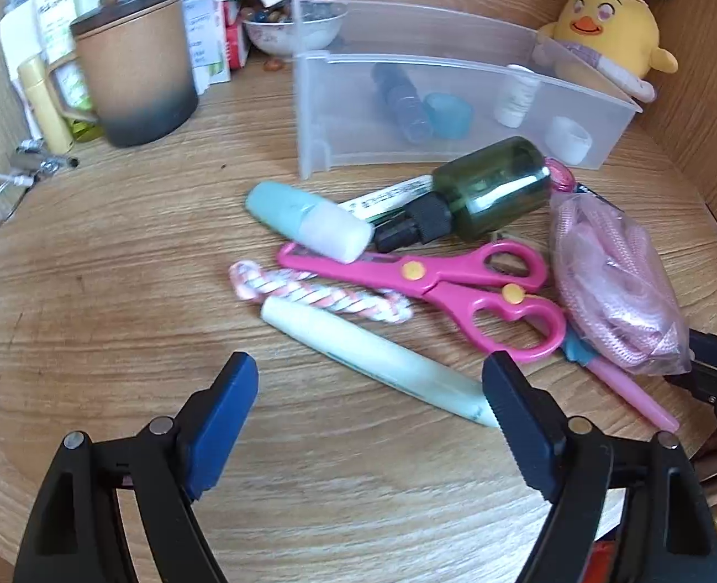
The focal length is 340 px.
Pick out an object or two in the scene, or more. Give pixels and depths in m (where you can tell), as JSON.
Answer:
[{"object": "clear plastic bin", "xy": [316, 93]}, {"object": "brown mug", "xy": [133, 71], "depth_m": 0.153}, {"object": "yellow plush chick", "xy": [614, 32], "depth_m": 0.213}, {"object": "striped twisted cord", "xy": [316, 294]}, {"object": "bagged pink rope", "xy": [620, 286]}, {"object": "pale mint tube", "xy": [371, 352], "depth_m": 0.126}]

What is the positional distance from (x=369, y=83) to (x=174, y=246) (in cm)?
13.0

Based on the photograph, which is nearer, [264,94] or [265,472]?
[265,472]

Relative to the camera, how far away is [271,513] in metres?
0.10

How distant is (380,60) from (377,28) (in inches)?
6.44

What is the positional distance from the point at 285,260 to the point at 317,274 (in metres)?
0.02

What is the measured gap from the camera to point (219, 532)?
95 mm

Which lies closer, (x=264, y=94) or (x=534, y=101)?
(x=534, y=101)

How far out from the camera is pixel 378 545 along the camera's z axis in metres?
0.10

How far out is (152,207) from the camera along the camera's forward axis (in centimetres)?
17.3

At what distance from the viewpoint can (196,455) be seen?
66 millimetres

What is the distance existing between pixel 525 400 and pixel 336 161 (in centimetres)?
16.3

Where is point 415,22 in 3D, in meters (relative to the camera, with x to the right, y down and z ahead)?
(0.050, -0.242, 0.233)

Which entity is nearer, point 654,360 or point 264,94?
point 654,360

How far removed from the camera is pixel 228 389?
8.9 cm

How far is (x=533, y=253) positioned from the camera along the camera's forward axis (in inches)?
5.82

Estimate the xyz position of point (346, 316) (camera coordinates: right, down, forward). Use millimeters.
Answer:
(-5, 11, 147)

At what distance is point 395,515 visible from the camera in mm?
105
